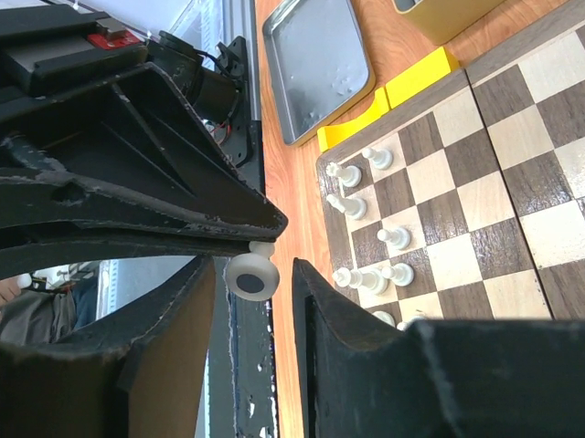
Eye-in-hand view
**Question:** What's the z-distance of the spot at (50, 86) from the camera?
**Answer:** About 106 mm

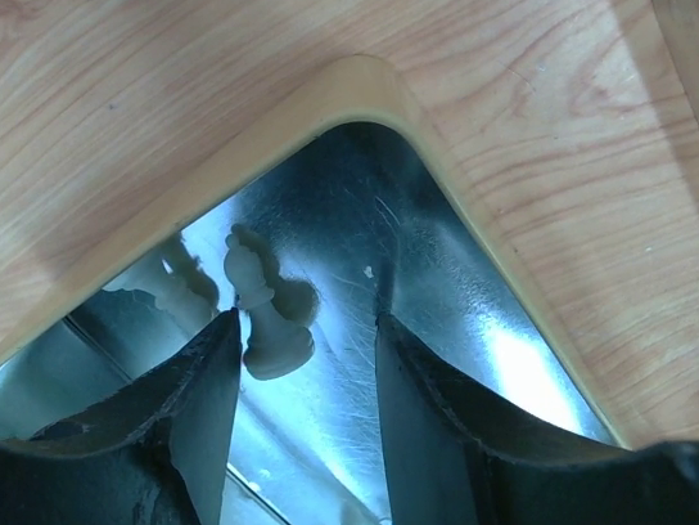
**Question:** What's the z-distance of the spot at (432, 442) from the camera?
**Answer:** About 80 mm

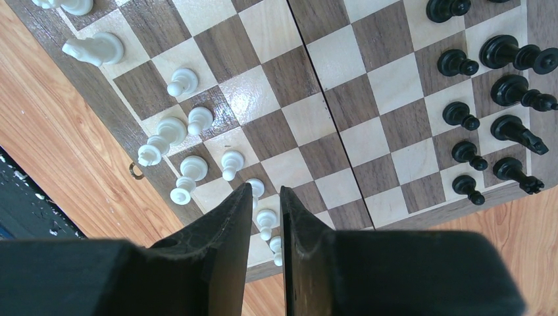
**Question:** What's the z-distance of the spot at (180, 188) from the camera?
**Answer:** About 171 mm

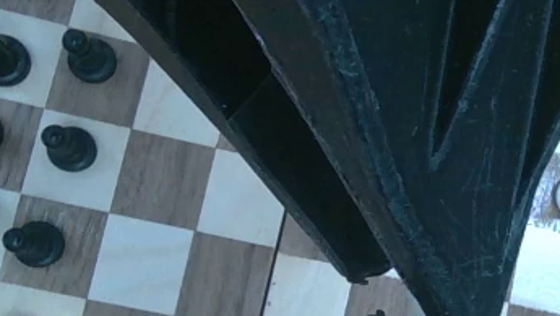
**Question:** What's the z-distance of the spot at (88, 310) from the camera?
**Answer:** About 254 mm

